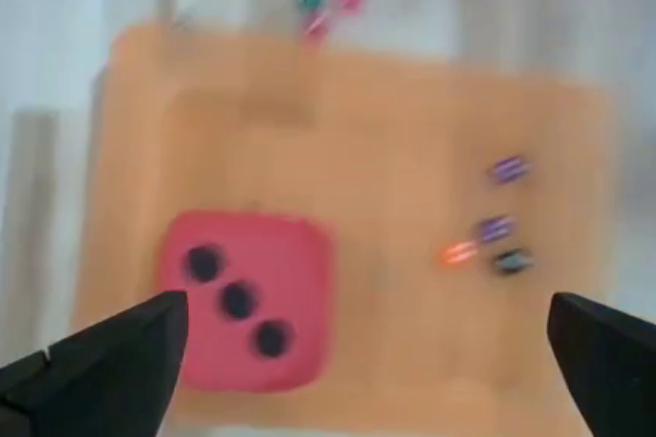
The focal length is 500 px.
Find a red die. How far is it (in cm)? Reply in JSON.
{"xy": [250, 261], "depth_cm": 21.7}
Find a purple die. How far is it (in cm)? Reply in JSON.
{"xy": [512, 167], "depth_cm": 31.1}
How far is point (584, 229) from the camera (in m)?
0.321
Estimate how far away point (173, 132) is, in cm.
30.0
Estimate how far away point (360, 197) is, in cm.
30.7
